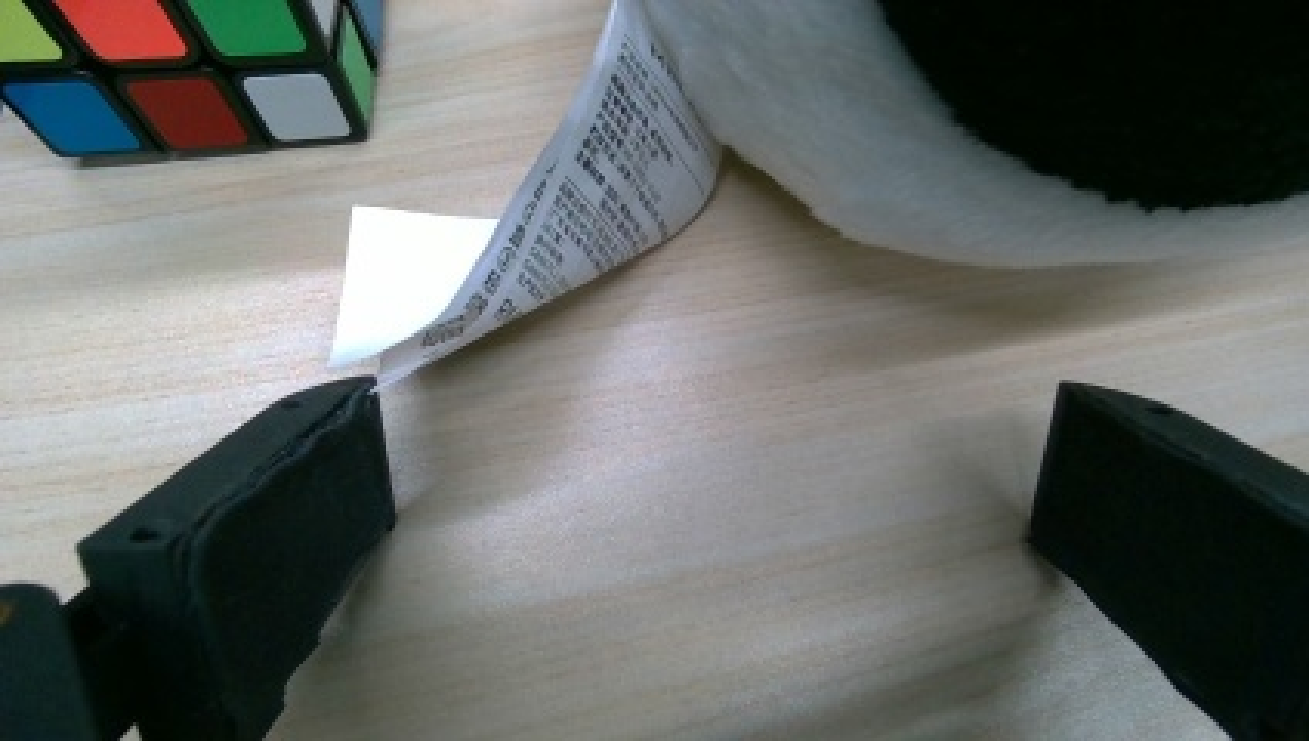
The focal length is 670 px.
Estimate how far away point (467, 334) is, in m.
0.095
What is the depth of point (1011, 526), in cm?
9.6
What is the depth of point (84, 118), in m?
0.118
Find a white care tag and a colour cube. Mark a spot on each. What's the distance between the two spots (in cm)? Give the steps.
White care tag: at (615, 189), depth ≈ 10.1 cm
Colour cube: at (137, 78), depth ≈ 11.2 cm
Offset in the image plane ≈ 8.5 cm
Depth offset = 11.2 − 10.1 = 1.1 cm
Total distance = √(offset in the image plane² + depth offset²) = √(8.5² + 1.1²) = 8.6 cm
